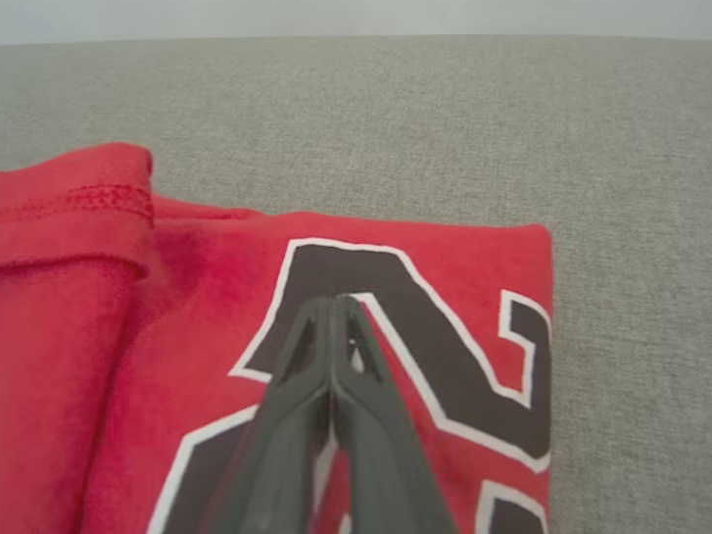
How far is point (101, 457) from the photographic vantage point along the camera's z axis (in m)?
0.105

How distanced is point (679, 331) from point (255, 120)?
7.91 inches

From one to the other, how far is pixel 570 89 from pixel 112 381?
0.235 m

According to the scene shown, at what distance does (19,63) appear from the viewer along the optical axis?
0.351 metres

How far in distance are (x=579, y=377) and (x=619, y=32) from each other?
423mm

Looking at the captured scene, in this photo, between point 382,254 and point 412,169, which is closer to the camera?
point 382,254

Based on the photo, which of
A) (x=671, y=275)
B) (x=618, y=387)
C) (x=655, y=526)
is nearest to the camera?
(x=655, y=526)

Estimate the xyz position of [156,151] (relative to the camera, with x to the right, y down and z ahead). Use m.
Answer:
(-0.095, -0.055, 0.231)

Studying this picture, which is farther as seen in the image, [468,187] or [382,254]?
[468,187]

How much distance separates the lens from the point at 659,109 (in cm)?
22.0

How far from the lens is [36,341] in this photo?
10.6cm

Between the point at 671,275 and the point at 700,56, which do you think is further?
the point at 700,56

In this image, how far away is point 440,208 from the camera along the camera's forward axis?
18.3cm

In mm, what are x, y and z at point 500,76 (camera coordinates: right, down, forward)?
(75, -98, 256)

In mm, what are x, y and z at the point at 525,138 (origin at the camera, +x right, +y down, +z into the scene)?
(72, -55, 210)

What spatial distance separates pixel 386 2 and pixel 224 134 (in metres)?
0.314

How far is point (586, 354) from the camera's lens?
13.6 centimetres

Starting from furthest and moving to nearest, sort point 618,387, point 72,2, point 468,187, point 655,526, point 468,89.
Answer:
point 72,2 > point 468,89 > point 468,187 > point 618,387 > point 655,526

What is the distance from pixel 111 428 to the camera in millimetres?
108

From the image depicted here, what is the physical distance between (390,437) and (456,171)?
14.8 cm

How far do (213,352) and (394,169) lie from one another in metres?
0.116

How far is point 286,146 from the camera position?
0.222 metres

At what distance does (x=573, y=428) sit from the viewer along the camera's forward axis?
0.403ft
